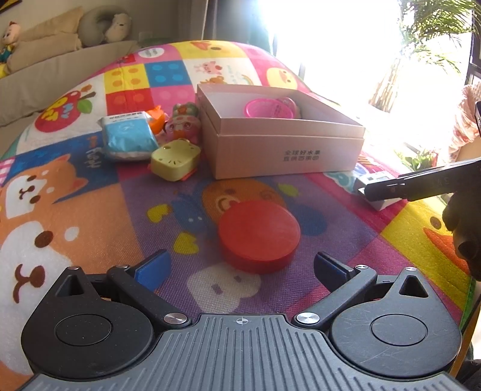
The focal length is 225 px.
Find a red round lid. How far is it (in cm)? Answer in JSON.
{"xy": [258, 236], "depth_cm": 16.1}
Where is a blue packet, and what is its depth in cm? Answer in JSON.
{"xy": [127, 137], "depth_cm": 23.0}
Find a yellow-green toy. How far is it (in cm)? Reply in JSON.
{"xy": [175, 159], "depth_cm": 21.6}
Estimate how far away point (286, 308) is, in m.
0.132
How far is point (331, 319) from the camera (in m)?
0.063
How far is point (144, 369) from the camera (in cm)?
3.8
